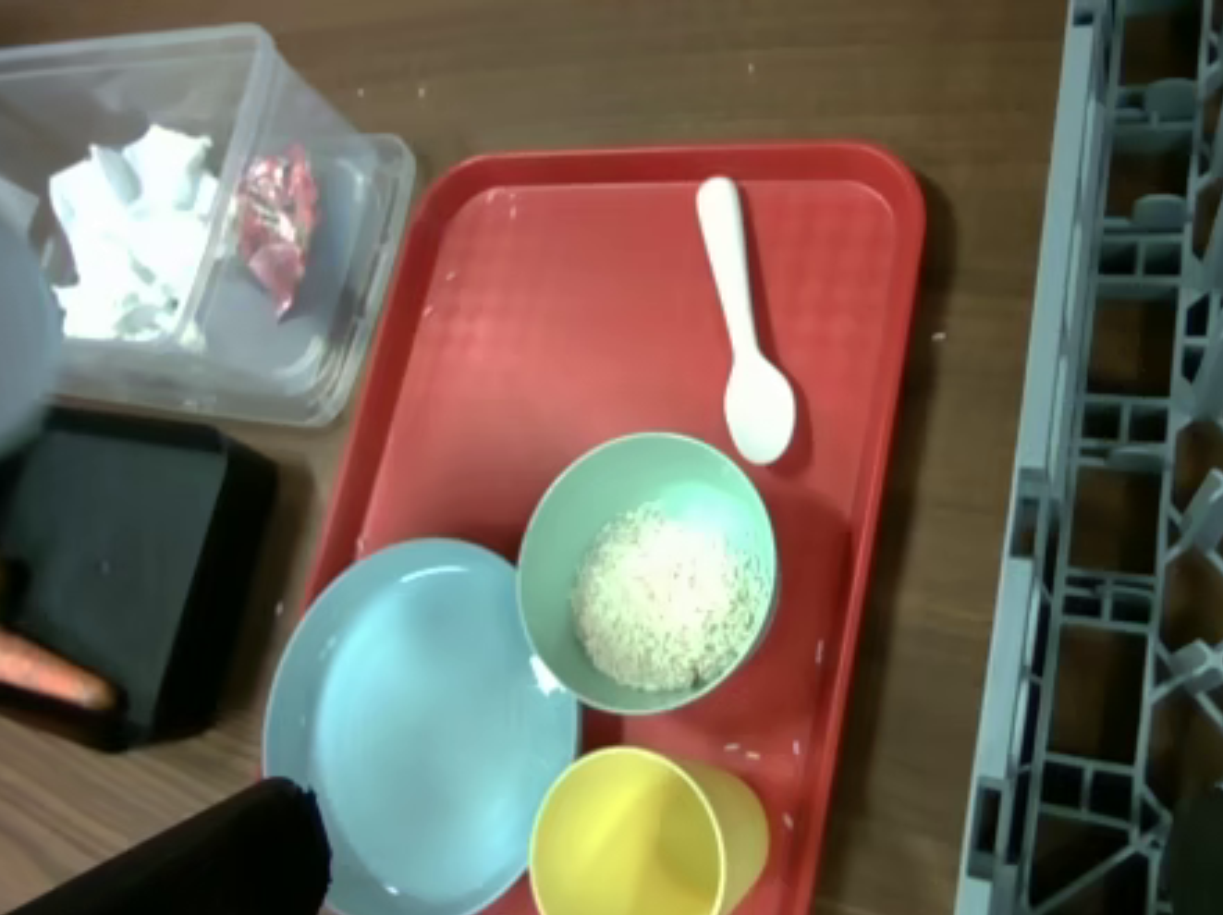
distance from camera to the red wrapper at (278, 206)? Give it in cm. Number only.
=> 48.1
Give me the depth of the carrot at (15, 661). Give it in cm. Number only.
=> 52.2
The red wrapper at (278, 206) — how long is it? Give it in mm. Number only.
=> 85
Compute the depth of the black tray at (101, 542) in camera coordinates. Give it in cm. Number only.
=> 56.2
